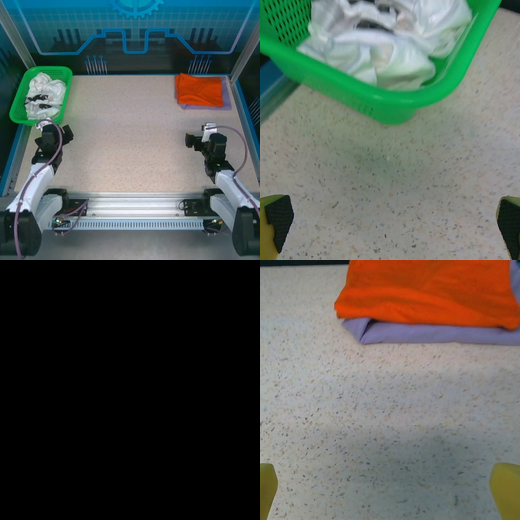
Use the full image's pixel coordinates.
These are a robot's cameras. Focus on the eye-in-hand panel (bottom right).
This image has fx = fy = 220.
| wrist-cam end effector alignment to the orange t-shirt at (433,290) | 71 millimetres right; 70 millimetres up |
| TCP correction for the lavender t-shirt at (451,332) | 90 millimetres right; 20 millimetres up |
